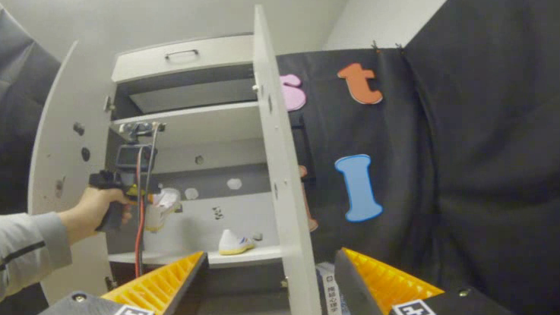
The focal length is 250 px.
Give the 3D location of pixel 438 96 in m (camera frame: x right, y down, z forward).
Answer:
(0.770, -0.329, 0.960)

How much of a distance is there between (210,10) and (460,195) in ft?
7.73

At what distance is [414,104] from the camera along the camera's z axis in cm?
106.7

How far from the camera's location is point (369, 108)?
1091 millimetres

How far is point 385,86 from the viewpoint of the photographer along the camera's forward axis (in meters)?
1.11

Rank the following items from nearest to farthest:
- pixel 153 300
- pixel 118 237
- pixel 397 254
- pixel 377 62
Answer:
pixel 153 300 → pixel 118 237 → pixel 397 254 → pixel 377 62

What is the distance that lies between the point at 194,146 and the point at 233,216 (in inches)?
13.44

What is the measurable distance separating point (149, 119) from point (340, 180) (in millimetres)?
773

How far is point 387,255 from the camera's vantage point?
90.5cm

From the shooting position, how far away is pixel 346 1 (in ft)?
6.00

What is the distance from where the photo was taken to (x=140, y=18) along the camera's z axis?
157.9cm

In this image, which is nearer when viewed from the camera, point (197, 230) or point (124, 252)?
point (124, 252)

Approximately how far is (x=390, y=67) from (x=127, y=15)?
7.110ft

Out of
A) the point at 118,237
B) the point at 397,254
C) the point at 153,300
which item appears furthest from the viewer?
the point at 397,254

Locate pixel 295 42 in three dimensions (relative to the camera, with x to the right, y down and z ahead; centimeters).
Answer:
(18.6, -140.8, 235.5)

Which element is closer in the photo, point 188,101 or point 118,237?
point 118,237

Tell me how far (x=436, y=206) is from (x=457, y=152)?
30.5 centimetres

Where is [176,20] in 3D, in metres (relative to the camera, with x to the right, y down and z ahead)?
(-0.926, -1.414, 1.745)

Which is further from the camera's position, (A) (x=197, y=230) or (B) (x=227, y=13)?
(B) (x=227, y=13)

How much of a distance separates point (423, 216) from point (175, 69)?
1210mm

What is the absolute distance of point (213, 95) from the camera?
0.87 meters

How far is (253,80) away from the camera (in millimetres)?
820

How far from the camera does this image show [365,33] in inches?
63.38
